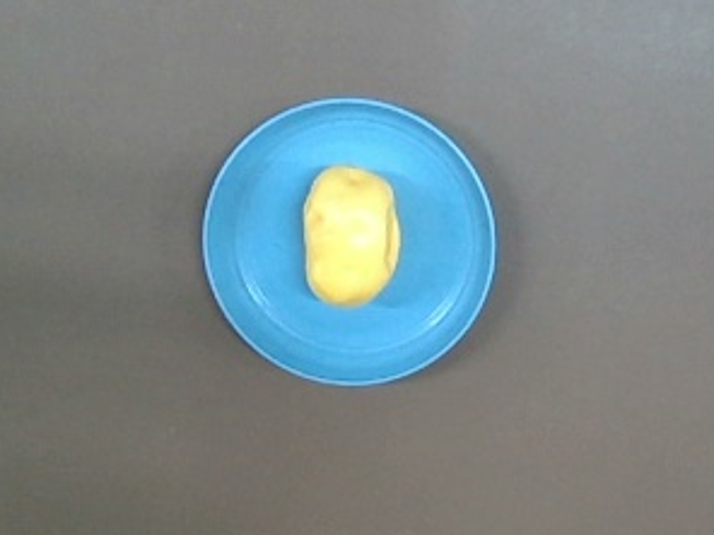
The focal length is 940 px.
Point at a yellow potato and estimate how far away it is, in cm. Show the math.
Pixel: (353, 213)
Endpoints: (352, 167), (352, 307)
Apparent size = 307 - 167 = 140 px
Real size ~ 9.3 cm
Distance from the camera = focal length * real size / apparent size = 940 * 9.3 / 140 = 62.4 cm
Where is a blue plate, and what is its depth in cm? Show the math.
Pixel: (379, 343)
Endpoints: (203, 242), (495, 242)
Apparent size = 495 - 203 = 292 px
Real size ~ 20.1 cm
Distance from the camera = focal length * real size / apparent size = 940 * 20.1 / 292 = 64.7 cm
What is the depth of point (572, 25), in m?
0.638
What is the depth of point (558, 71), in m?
0.643
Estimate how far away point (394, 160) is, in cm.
64.4
